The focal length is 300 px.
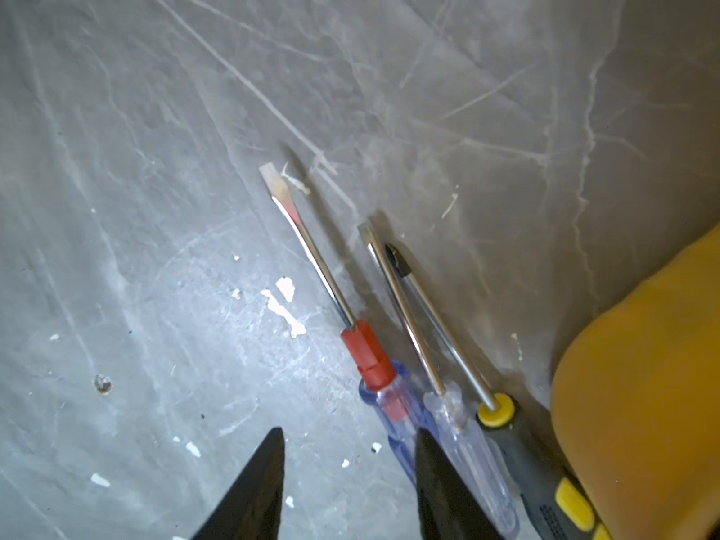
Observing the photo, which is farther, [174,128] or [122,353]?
[122,353]

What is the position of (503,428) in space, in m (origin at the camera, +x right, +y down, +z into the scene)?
(0.057, 0.059, 0.126)

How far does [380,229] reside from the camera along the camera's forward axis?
4.68 inches

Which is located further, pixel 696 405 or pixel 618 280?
pixel 618 280

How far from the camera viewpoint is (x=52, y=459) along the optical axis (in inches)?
6.08

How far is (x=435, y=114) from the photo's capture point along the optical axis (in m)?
0.11

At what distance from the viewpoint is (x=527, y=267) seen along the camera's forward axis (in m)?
0.12

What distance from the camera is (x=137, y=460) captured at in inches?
6.02

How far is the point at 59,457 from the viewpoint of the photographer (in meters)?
0.15

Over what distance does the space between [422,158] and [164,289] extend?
119mm

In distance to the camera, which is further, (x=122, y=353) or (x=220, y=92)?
(x=122, y=353)

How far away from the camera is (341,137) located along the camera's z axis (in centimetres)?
11.0

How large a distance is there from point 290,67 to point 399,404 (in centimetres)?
12.4

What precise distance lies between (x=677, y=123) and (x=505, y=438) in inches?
4.73

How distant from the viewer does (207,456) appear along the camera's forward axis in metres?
0.15

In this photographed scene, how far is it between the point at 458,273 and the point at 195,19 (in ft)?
0.42

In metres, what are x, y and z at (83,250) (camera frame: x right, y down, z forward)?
(-0.120, -0.008, 0.123)

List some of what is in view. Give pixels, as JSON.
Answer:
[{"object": "storage box", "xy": [660, 374]}]
